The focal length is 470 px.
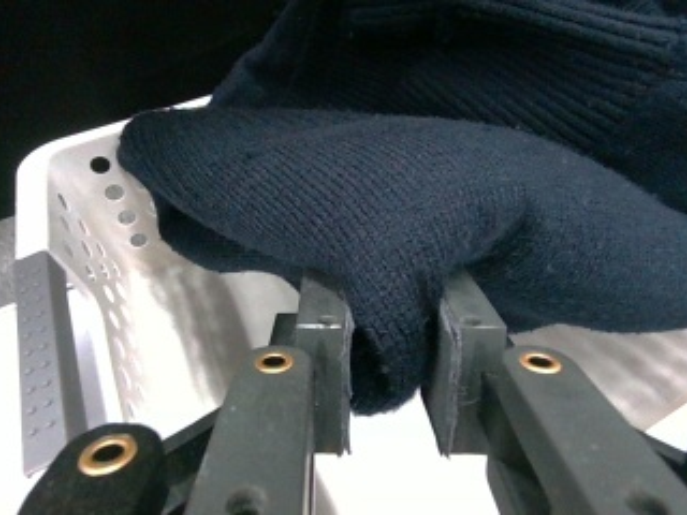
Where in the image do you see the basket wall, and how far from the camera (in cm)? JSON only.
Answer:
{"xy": [89, 226], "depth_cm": 21.8}

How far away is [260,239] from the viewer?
95 mm

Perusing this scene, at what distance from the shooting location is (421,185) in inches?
3.51

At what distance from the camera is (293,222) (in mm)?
90

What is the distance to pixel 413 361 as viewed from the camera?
85 millimetres

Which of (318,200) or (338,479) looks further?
(338,479)

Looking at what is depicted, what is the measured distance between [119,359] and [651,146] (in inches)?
7.64

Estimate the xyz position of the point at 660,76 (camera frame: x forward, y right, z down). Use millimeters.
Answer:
(119, 81, -47)

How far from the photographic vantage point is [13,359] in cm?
22.8

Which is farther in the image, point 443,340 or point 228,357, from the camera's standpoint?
point 228,357

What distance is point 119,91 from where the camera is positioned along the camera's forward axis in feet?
3.18

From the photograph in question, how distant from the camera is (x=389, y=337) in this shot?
8.2 centimetres

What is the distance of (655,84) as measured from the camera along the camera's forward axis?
121mm

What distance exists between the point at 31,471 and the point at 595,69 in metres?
0.18

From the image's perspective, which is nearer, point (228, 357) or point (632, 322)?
point (632, 322)

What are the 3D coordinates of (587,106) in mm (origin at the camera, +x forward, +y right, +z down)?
(134, 70, -44)

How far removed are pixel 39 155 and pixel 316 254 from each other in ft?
0.55

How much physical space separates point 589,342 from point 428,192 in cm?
17.3

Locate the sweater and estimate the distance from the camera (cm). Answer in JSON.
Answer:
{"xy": [445, 202], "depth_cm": 8.8}
